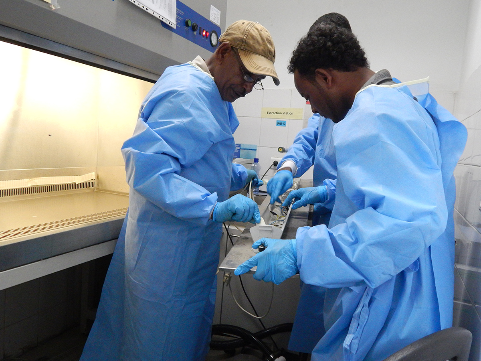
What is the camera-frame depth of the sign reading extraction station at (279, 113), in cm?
276.4
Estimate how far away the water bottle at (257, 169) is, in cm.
279.9
